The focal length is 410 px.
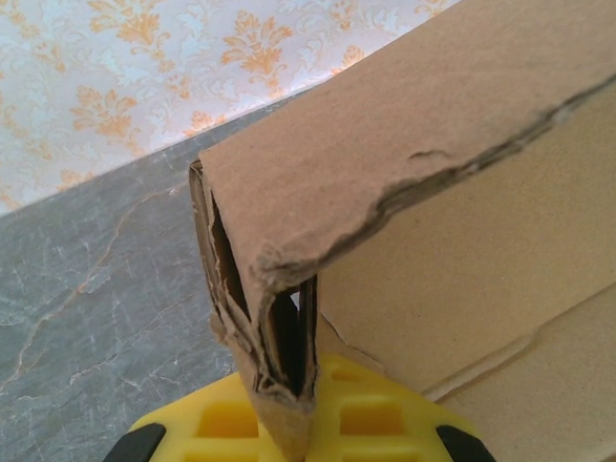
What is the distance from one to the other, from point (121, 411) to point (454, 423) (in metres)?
0.22

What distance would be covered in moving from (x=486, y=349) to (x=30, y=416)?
0.26 meters

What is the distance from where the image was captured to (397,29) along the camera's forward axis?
0.34 m

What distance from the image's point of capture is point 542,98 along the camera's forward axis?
61 mm

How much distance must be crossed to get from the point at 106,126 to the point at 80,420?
0.24 m

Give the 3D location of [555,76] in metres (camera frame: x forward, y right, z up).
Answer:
(0.063, 0.038, 0.024)

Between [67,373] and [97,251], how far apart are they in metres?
0.09

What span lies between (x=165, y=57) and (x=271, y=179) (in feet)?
0.95

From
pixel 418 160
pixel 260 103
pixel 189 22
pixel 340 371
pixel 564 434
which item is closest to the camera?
pixel 418 160

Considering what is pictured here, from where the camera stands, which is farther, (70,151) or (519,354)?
(70,151)

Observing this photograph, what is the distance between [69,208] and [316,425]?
13.93 inches

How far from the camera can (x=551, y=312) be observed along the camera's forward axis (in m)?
0.19

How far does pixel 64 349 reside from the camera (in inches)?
10.49

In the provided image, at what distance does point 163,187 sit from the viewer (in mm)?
323

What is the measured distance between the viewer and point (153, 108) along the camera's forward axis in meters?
0.35

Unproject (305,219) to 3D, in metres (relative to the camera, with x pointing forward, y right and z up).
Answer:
(0.063, 0.000, 0.002)

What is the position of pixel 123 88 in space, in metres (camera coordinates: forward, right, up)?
(0.328, -0.151, 0.116)

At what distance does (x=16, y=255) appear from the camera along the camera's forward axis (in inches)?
13.23

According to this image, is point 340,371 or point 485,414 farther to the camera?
point 485,414

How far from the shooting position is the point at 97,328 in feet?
0.88

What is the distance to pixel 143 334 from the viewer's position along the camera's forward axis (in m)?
0.25

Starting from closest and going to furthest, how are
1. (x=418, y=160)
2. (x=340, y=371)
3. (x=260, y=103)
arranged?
(x=418, y=160)
(x=340, y=371)
(x=260, y=103)

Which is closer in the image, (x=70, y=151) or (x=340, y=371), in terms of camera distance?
(x=340, y=371)
